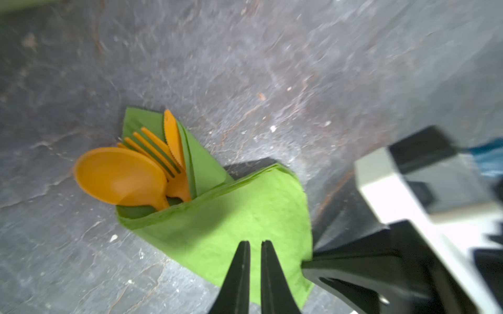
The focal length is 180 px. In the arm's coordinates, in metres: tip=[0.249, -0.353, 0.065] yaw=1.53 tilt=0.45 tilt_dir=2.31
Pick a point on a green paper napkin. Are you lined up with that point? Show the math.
Green paper napkin: pixel (254, 208)
Spot straight below the gripper: (235, 215)
Gap right in the image ≈ 0.016 m
Gap up in the image ≈ 0.002 m
Image right, in the arm's axes = (cos(yaw), sin(yaw)) = (cos(1.53), sin(1.53)) = (0.041, 0.999)
Image up, in the arm's axes = (-sin(yaw), cos(yaw)) = (-0.999, 0.041)
Move = gap right × image right + gap up × image up = 0.016 × (0.041, 0.999) + 0.002 × (-0.999, 0.041) = (-0.001, 0.016) m
New position = tip + move = (0.249, -0.353) + (-0.001, 0.016) = (0.248, -0.337) m
Length of the move = √((-0.001)² + 0.016²) = 0.016 m
Lined up (within 0.02 m)? 0.016 < 0.02, so yes
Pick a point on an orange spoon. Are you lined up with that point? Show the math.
Orange spoon: pixel (116, 174)
Spot straight below the gripper: (235, 215)
Gap right in the image ≈ -0.071 m
Gap up in the image ≈ 0.037 m
Image right, in the arm's axes = (cos(yaw), sin(yaw)) = (cos(1.53), sin(1.53)) = (0.041, 0.999)
Image up, in the arm's axes = (-sin(yaw), cos(yaw)) = (-0.999, 0.041)
Move = gap right × image right + gap up × image up = -0.071 × (0.041, 0.999) + 0.037 × (-0.999, 0.041) = (-0.040, -0.069) m
New position = tip + move = (0.249, -0.353) + (-0.040, -0.069) = (0.209, -0.422) m
Length of the move = √((-0.040)² + (-0.069)²) = 0.080 m
Lined up (within 0.02 m)? 0.080 ≥ 0.02, so no
